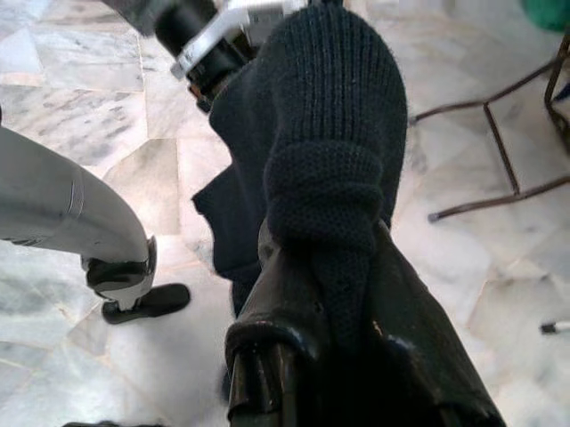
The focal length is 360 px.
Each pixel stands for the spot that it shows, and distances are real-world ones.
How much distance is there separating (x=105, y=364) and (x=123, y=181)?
47.6 cm

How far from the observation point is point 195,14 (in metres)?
0.240

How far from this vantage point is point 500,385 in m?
0.831

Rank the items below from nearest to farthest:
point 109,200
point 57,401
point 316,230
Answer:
point 316,230 < point 109,200 < point 57,401

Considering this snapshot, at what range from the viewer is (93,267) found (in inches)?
18.25

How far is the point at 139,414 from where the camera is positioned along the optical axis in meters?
0.709

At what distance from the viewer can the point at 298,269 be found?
6.2 centimetres

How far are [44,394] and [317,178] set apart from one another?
895 millimetres

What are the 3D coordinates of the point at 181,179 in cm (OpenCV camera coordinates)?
(-29.7, -8.1, 101.5)

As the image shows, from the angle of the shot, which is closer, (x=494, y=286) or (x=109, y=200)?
(x=109, y=200)

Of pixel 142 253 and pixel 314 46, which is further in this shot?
pixel 142 253

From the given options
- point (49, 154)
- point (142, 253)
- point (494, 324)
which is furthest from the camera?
point (494, 324)

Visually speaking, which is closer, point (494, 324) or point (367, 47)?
point (367, 47)

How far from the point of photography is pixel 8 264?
2.725ft

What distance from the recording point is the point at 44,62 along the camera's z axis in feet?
3.849

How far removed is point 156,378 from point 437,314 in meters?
0.820

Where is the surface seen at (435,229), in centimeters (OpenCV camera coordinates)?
(42.3, 6.0, 101.0)

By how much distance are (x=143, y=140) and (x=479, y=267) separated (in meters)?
1.022

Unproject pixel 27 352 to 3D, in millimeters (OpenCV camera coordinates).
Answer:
(-542, 304, 745)

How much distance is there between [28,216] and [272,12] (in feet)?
0.835

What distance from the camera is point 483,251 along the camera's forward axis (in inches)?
39.08

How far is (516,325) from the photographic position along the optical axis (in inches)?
35.60

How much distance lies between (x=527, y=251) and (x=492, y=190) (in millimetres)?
203
